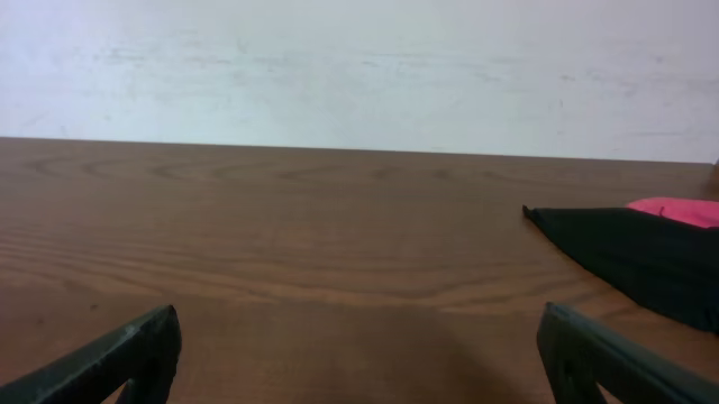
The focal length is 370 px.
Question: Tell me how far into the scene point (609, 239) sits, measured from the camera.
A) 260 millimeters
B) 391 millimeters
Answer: B) 391 millimeters

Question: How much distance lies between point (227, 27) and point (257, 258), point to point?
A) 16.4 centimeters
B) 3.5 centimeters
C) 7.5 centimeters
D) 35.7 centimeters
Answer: D) 35.7 centimeters

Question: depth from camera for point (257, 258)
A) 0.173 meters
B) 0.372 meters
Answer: B) 0.372 meters

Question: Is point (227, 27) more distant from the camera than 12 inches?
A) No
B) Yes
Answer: B) Yes

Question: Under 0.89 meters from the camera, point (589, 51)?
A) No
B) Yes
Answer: B) Yes

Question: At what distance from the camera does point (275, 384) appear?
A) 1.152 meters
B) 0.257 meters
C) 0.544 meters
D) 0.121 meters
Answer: B) 0.257 meters

